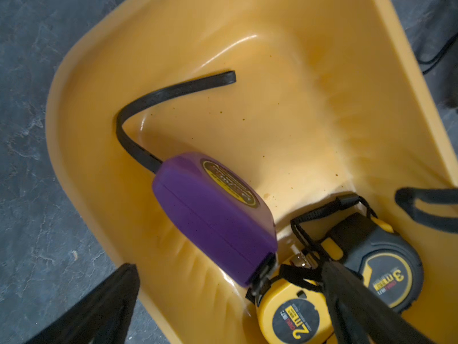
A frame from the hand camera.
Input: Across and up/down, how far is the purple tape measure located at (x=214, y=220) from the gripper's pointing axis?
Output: left by 0.5 centimeters, then up by 2.7 centimeters
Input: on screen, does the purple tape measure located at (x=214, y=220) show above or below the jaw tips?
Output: above
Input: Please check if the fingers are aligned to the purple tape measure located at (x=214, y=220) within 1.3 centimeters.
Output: no
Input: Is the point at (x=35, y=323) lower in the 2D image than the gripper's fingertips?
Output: yes
